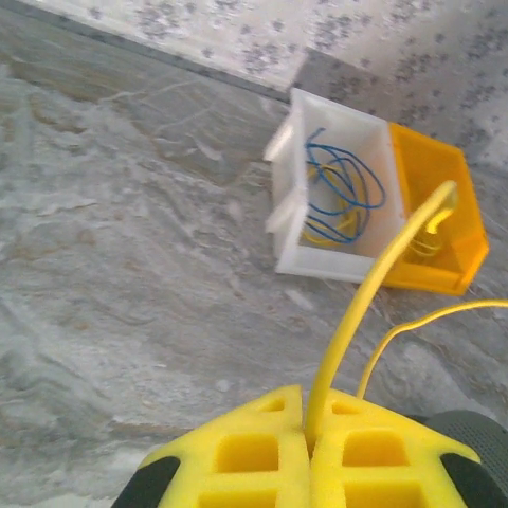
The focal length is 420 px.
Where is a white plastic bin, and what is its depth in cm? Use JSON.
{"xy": [354, 131], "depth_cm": 46.6}
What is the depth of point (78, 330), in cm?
31.4
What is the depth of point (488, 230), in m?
0.620
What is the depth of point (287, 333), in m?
0.397
